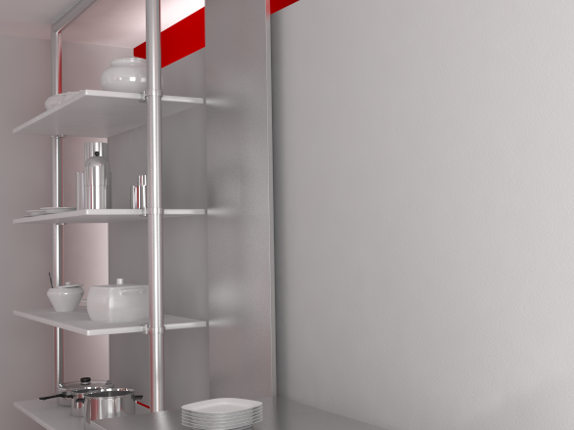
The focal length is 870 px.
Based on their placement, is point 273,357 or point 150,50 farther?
point 150,50

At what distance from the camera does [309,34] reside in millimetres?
3249

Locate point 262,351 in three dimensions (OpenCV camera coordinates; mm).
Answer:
(-94, 536, 3441)

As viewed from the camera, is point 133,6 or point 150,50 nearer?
point 150,50

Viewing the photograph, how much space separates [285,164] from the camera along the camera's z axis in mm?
3424

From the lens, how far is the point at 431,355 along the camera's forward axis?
260 cm

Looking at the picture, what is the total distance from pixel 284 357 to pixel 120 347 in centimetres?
205

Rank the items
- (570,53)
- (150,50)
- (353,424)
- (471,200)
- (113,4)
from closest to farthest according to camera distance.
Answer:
(570,53) < (471,200) < (353,424) < (150,50) < (113,4)

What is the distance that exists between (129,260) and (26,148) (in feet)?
3.72

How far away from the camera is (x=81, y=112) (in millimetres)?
4287

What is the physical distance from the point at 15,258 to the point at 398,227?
349 cm

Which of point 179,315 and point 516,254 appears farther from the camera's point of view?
point 179,315

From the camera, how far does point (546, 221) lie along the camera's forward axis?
2174mm

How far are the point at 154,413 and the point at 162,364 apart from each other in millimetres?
651

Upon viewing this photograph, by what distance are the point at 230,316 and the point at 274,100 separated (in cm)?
93

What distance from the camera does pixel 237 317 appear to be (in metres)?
3.65

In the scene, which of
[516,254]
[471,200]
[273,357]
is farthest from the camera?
[273,357]

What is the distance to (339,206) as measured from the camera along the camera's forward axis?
306 cm

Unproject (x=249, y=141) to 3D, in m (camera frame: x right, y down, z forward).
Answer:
(-0.15, -0.30, 3.54)

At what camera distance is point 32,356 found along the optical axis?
5.60m

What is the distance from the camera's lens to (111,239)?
17.7 ft

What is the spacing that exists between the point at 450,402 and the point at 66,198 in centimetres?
378

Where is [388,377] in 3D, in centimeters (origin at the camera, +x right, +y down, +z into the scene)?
(33, 53, 280)
